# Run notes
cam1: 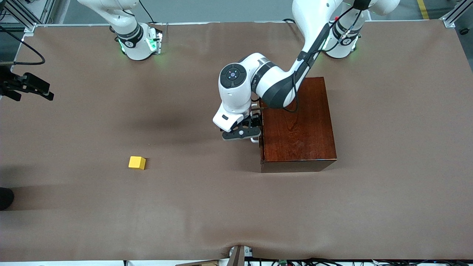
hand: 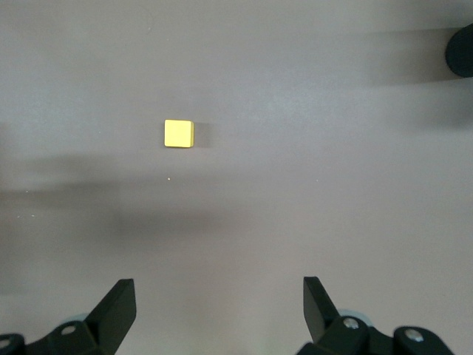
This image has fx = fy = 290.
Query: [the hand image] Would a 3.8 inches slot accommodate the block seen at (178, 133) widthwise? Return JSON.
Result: {"answer": true}
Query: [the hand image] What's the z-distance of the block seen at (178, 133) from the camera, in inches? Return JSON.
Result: {"answer_in": 21.3}
